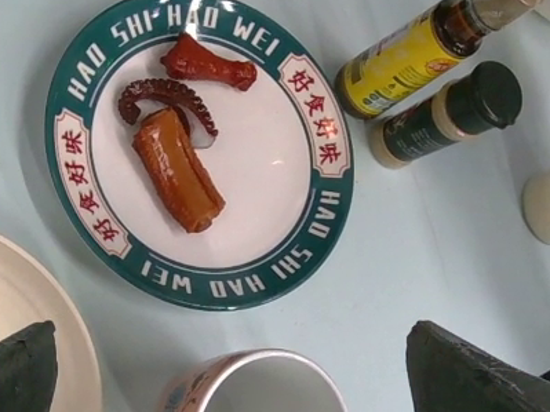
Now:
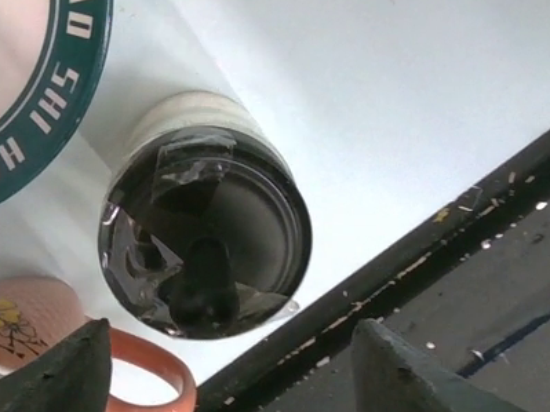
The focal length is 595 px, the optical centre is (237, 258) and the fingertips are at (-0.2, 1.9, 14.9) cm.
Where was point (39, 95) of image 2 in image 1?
[280, 257]
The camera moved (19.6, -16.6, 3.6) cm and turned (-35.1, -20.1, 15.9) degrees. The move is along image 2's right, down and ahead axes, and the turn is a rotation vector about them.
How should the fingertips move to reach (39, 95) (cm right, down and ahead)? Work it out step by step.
Same point in image 1: (280, 257)
Lens distortion: small
Without the rotation = (280, 257) rotated by (35.1, 20.1, -15.9) degrees = (482, -241)
Shift in x = 482 - 39 = 443 px
Pixels from centre = 482 - 237 = 245 px
Depth = (focal length * move right - pixels from centre * move ahead) / shift = (595 * 19.6 - 245 * 3.6) / 443 = (11662 - 882) / 443 = 10780 / 443 = 24.3 cm
Right of the camera = (x - centre x) * depth / focal length = (39 - 237) * 24.3 / 595 = -8.1 cm
Down from the camera = (y - centre y) * depth / focal length = (95 - 258) * 24.3 / 595 = -6.7 cm
From the fingertips = (right, down, depth) - fingertips = (-8.1, -6.7, 24.3) - (-0.2, 1.9, 14.9) = (-7.9, -8.6, 9.4) cm
Is that point where the fingertips would close? no
